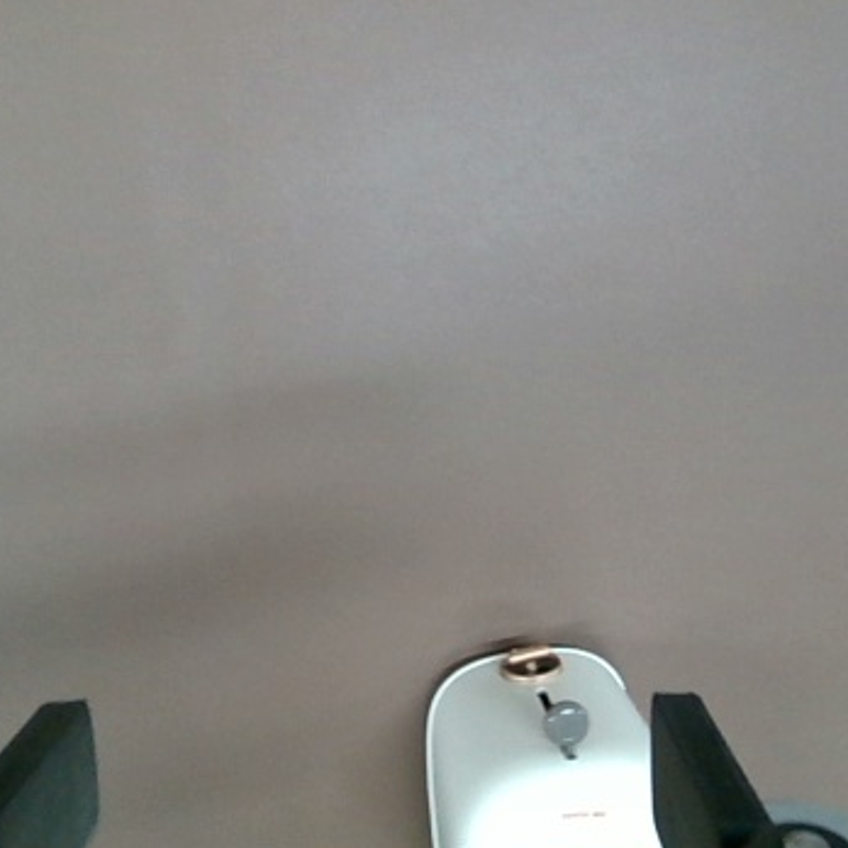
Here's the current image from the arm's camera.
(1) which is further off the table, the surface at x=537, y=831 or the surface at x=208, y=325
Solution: the surface at x=537, y=831
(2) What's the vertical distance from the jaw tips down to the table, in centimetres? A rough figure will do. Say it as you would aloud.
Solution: forty-five centimetres
